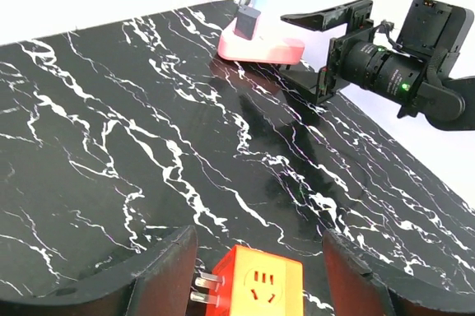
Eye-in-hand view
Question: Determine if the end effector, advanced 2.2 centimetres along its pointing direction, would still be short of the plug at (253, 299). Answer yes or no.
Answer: No.

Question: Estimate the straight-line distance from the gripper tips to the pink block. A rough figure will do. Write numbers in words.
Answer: Forty-one centimetres.

